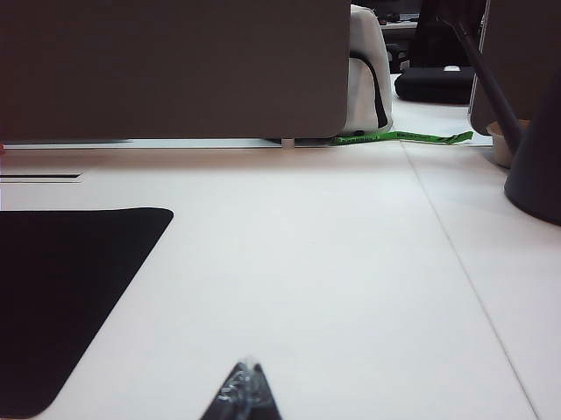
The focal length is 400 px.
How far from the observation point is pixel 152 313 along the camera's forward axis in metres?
0.346

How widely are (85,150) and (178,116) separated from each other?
19.7 centimetres

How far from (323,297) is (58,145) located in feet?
2.151

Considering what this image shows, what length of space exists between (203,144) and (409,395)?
58.7 cm

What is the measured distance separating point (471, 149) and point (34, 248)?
64.8cm

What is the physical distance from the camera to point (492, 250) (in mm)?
411

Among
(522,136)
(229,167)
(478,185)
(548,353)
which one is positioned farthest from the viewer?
(229,167)

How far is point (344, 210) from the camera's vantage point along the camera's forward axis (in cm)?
49.9

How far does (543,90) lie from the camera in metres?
0.617

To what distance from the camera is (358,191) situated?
1.791 ft

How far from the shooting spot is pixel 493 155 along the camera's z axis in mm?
616

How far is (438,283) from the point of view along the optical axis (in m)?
0.368

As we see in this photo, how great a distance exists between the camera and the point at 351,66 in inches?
27.29

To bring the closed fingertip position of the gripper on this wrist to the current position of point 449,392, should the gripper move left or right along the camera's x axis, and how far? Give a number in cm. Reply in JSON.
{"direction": "right", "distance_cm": 11.8}

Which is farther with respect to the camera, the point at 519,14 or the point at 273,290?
the point at 519,14

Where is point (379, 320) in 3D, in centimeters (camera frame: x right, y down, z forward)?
(7.8, 9.2, 32.9)

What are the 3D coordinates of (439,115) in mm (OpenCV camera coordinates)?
(333, -203, 865)

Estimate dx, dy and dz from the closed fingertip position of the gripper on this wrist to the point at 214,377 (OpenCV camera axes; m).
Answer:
(-0.042, 0.084, 0.190)

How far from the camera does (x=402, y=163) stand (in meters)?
0.627

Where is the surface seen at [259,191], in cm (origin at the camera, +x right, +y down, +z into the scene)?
(-3.6, -2.5, 55.8)

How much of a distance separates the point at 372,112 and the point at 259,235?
15.14 inches

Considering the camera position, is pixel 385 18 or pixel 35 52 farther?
pixel 385 18

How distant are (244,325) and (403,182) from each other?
13.27 inches

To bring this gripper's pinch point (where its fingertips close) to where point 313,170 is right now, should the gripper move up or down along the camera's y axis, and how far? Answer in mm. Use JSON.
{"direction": "up", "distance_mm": 97}

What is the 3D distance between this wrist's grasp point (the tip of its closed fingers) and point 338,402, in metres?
0.197

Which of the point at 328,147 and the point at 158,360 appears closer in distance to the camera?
the point at 158,360

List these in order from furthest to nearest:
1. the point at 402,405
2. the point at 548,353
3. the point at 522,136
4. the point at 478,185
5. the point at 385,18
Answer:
1. the point at 385,18
2. the point at 478,185
3. the point at 522,136
4. the point at 548,353
5. the point at 402,405
